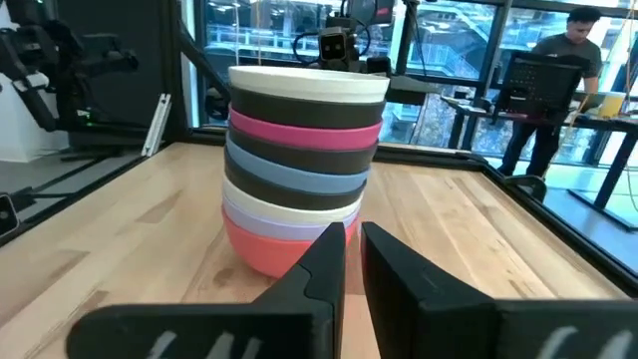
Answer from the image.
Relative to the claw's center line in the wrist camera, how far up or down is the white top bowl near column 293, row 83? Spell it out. Up: four centimetres.
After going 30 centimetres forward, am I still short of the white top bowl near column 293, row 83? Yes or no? No.
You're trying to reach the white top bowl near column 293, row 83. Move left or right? Left.
